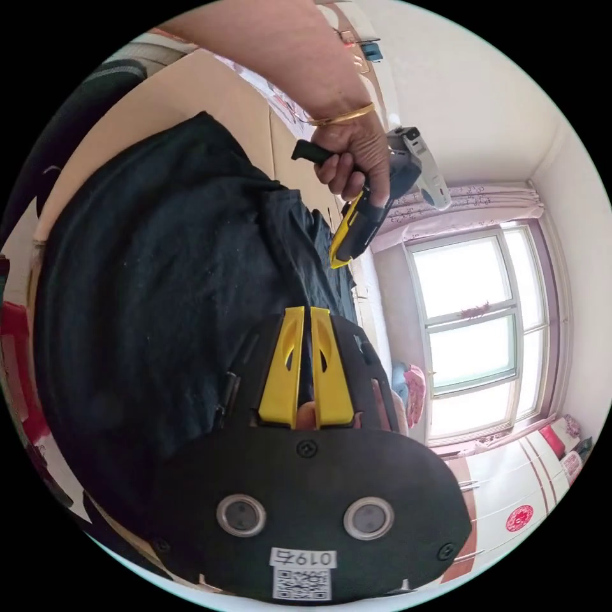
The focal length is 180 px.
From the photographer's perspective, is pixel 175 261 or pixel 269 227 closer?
pixel 175 261

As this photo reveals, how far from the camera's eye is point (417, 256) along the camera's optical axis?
8.815 ft

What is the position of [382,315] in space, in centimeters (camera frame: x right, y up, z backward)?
(99.9, -5.0, -226.6)

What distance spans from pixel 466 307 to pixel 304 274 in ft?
10.991

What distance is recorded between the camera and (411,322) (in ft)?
8.282

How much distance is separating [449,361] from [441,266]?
65.25 inches

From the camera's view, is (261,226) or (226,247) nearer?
(226,247)

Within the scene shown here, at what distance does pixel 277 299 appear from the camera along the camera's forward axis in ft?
0.945

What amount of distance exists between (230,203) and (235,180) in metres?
0.049

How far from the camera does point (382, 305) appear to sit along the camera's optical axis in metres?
2.521

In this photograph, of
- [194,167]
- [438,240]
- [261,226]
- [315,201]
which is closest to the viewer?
[194,167]

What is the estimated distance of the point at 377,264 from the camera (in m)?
2.640

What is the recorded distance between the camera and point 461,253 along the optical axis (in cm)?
234.9

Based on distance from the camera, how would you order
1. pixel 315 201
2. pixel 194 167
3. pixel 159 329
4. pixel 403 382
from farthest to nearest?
pixel 403 382
pixel 315 201
pixel 194 167
pixel 159 329

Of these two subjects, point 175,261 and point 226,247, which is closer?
point 175,261

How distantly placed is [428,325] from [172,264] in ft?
10.891

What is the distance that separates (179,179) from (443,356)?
3571 mm

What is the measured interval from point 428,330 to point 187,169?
3335 millimetres

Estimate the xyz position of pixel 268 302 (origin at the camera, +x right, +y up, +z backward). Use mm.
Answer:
(-60, 14, -271)

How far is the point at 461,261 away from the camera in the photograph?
2.354 metres

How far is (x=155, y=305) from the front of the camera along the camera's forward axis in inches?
4.85

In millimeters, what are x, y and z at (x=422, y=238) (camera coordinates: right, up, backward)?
(1896, 1204, -2459)

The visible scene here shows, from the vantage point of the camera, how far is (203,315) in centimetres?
17.2
